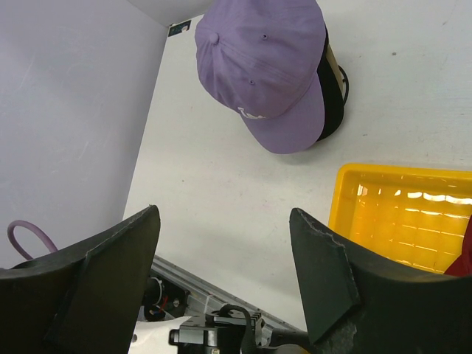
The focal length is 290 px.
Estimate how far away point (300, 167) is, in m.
0.544
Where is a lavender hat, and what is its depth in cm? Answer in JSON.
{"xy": [259, 47], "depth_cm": 35.9}
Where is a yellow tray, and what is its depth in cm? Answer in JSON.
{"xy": [407, 214], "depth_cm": 41.7}
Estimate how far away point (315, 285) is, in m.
0.102
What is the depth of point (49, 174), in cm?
79.0
